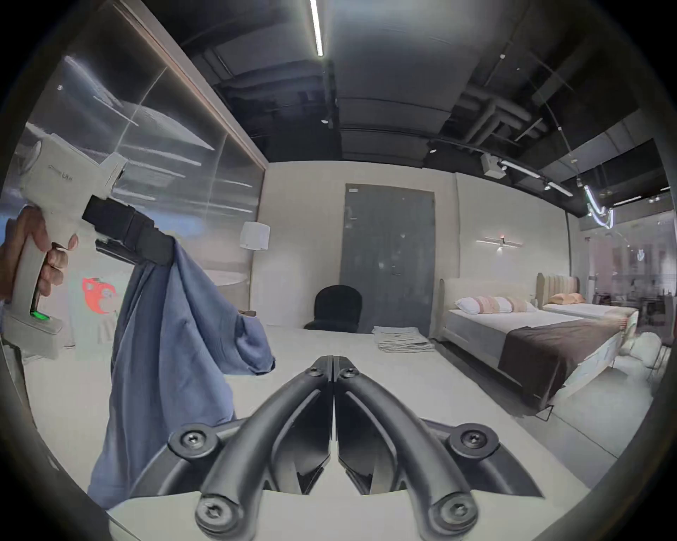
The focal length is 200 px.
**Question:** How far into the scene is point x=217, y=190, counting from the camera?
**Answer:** Approximately 1.91 m.

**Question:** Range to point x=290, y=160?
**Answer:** About 2.98 m from the camera.

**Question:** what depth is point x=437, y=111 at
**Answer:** Roughly 1.59 m from the viewpoint.

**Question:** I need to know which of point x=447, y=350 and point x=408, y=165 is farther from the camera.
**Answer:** Point x=408, y=165 is further away.

